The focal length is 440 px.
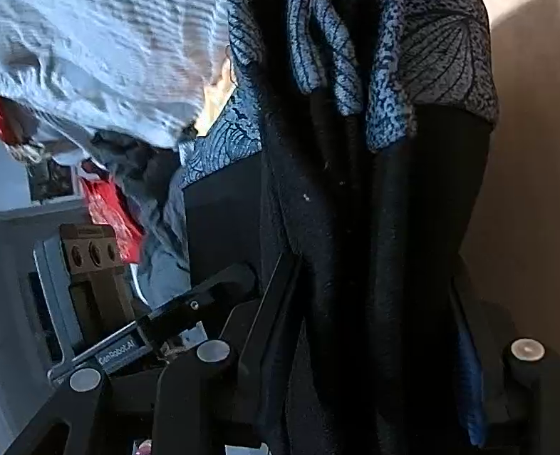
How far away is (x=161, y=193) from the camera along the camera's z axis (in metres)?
1.07

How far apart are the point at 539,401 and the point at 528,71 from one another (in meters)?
0.16

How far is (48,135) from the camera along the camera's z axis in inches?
48.14

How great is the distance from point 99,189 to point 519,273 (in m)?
1.74

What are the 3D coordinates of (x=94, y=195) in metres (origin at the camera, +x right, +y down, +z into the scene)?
(-0.794, -0.106, 1.749)

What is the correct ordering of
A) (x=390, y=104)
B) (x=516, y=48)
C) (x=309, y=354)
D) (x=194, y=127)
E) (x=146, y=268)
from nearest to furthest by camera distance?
(x=390, y=104) → (x=309, y=354) → (x=516, y=48) → (x=194, y=127) → (x=146, y=268)

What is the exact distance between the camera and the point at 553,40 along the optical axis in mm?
147

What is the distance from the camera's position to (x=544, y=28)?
0.15 m

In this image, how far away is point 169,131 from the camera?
2.712 ft

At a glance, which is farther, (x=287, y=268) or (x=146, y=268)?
(x=146, y=268)

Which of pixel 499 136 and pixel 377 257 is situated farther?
pixel 499 136

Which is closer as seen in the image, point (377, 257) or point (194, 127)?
point (377, 257)

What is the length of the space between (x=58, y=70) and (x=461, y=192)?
797 millimetres

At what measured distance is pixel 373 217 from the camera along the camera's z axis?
87 millimetres

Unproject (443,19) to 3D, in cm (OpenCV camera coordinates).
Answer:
(3.9, -5.0, 9.3)

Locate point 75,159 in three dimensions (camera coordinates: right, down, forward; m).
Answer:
(-0.774, -0.220, 1.509)

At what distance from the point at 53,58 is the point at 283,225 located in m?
0.74

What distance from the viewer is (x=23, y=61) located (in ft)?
2.20

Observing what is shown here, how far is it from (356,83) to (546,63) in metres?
0.13

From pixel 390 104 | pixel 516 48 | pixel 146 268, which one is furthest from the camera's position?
pixel 146 268

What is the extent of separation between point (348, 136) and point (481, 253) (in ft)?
0.54

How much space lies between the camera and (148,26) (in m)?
0.47

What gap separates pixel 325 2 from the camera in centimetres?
8.6
